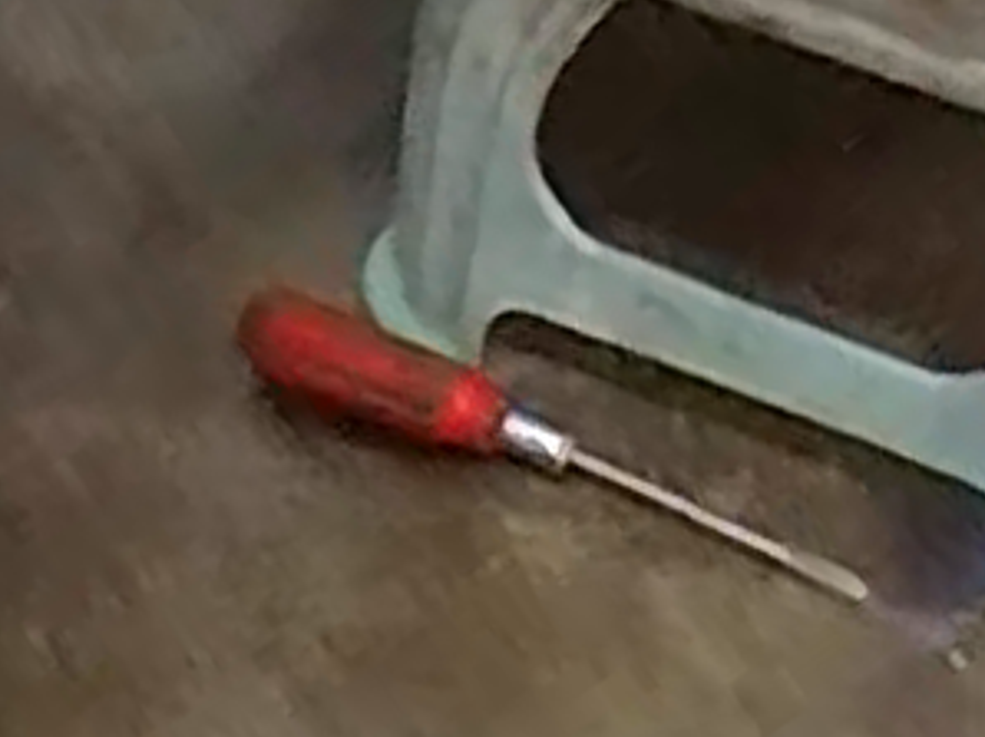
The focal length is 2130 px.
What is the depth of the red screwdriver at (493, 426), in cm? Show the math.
Edge pixels: (239, 323), (868, 588)
Actual span parallel to the image plane ≈ 20.4 cm
Apparent span = √((868 − 239)² + (588 − 323)²) = 683 px
Distance = focal length × actual span / apparent span = 2130 × 20.4 / 683 = 63.6 cm
